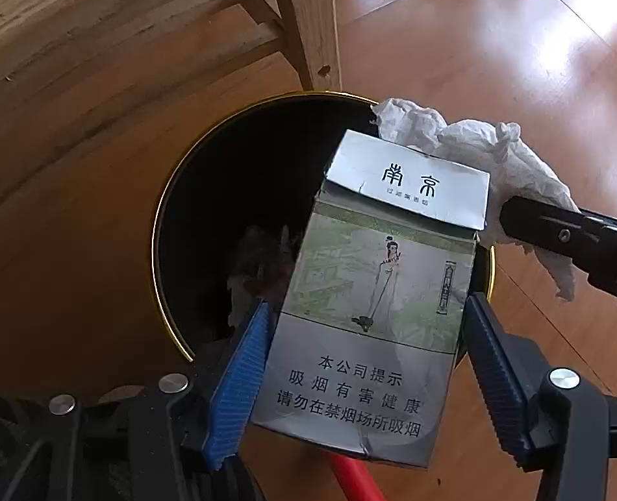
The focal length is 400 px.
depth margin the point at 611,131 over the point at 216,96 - 12 cm
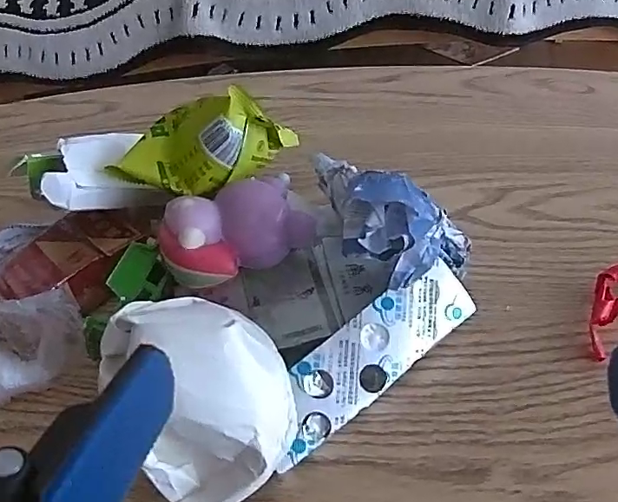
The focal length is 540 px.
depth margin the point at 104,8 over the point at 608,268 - 62 cm
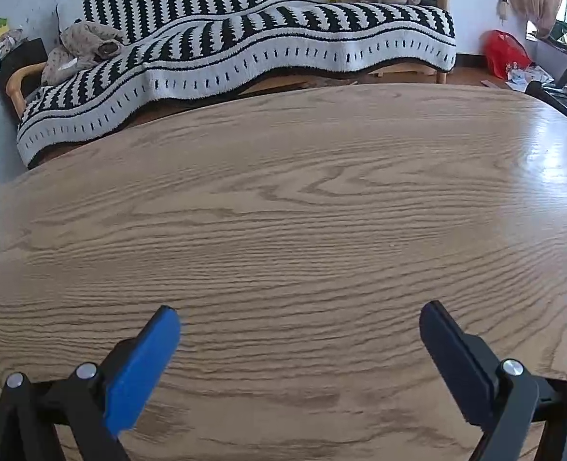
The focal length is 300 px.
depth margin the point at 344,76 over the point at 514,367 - 76 cm
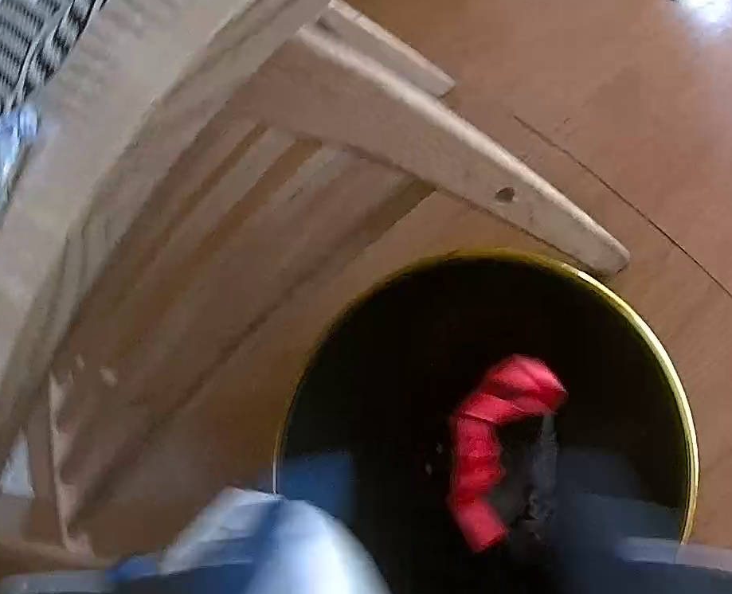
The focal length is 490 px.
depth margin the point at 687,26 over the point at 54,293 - 36 cm
